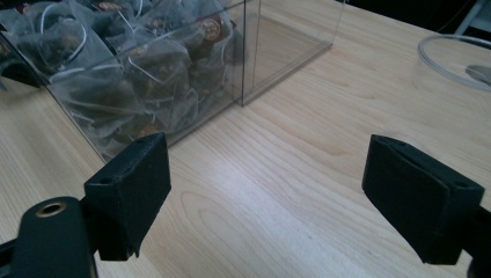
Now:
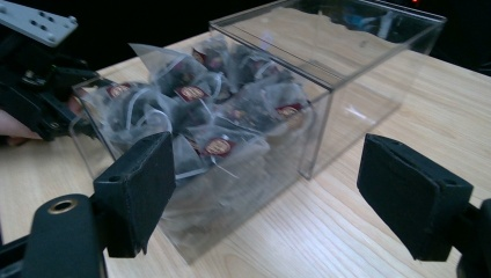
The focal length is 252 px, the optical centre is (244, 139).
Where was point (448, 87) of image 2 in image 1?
[375, 32]
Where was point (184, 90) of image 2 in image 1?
[102, 4]
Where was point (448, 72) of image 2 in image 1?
[376, 21]
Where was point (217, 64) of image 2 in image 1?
out of view
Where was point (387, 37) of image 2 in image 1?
out of view
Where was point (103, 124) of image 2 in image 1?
[11, 37]
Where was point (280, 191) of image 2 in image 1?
[215, 117]
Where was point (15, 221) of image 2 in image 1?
out of view
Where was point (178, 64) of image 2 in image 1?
out of view
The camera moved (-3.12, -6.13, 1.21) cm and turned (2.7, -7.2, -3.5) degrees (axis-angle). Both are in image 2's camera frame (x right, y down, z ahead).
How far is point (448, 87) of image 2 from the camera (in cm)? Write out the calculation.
In image 1: (375, 32)
Lens distortion: small
Without the rotation = (375, 32) rotated by (-2.7, 7.2, 3.5) degrees = (422, 48)
Shift in y = 48 - 87 = -39 px
Pixels from centre = 48 - 139 = -91 px
Depth = (focal length × move down - pixels from centre × move ahead) / shift = (252 × (-6.13) - (-91) × 1.21) / (-39) = (-1544.76 - (-110.11)) / (-39) = -1434.65 / (-39) = 36.8 cm
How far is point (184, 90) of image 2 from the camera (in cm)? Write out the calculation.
In image 1: (102, 4)
Lens distortion: small
Without the rotation = (102, 4) rotated by (-2.7, 7.2, 3.5) degrees = (151, 19)
Shift in y = 19 - 90 = -71 px
Pixels from centre = 19 - 139 = -120 px
Depth = (focal length × move down - pixels from centre × move ahead) / shift = (252 × (-6.13) - (-120) × 1.21) / (-71) = (-1544.76 - (-145.2)) / (-71) = -1399.56 / (-71) = 19.7 cm
